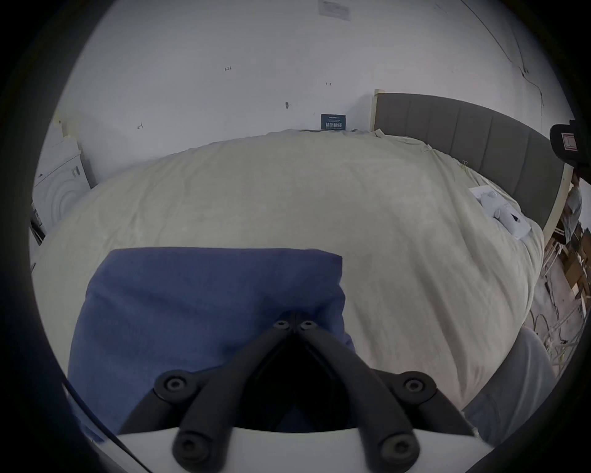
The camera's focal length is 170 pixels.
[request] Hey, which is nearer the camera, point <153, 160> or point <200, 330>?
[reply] point <200, 330>
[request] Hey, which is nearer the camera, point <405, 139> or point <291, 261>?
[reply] point <291, 261>
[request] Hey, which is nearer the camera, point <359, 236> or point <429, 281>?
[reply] point <429, 281>
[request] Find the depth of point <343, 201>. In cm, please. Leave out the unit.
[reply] 25.3
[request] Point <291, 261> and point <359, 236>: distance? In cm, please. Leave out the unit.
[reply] 10.7
